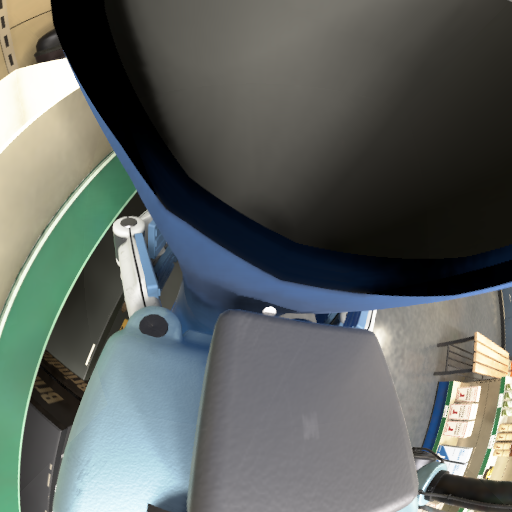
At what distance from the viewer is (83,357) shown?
198mm

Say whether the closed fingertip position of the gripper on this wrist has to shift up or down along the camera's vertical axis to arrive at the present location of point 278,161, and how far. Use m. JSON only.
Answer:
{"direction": "up", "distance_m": 0.062}

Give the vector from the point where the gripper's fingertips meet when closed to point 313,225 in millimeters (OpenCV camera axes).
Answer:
(45, -12, 11)

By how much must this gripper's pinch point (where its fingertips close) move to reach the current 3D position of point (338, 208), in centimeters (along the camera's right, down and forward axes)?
(5.4, -1.9, -1.7)

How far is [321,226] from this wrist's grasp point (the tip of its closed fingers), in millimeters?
48

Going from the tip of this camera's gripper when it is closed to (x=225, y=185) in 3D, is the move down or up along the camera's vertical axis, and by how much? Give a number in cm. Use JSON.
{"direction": "up", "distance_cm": 4.3}

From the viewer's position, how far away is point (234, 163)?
148 mm

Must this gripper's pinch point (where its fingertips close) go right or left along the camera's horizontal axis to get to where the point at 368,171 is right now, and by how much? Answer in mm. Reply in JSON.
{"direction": "right", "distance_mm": 65}

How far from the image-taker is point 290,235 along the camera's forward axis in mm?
196

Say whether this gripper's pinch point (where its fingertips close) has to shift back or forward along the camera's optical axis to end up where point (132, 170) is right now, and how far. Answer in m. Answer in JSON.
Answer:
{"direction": "back", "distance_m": 0.131}

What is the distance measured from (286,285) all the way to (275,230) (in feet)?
0.687

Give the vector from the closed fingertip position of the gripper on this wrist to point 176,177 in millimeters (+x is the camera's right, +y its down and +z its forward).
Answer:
(-7, 4, -129)

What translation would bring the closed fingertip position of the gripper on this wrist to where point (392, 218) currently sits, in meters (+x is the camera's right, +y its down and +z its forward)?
(0.057, -0.004, -0.072)

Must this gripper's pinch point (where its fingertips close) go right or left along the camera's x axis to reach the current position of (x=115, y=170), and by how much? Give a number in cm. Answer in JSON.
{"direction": "left", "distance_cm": 9.4}

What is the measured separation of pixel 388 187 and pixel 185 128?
0.311ft

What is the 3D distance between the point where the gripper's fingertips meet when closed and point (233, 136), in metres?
0.070

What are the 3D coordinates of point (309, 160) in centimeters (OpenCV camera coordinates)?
(3.9, -7.0, 14.8)

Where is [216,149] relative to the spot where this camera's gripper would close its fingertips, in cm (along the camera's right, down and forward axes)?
(-2.2, -5.2, -3.1)

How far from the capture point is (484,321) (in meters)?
1.703

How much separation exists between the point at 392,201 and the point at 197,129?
94 millimetres
